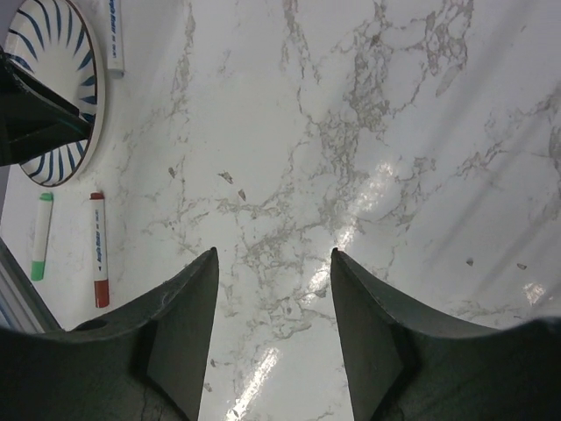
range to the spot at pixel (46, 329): 453mm
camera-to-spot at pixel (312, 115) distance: 223mm
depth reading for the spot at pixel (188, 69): 278mm
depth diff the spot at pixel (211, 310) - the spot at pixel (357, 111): -76mm
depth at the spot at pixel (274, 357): 255mm
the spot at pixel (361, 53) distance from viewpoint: 203mm
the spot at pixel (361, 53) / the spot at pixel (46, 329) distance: 504mm
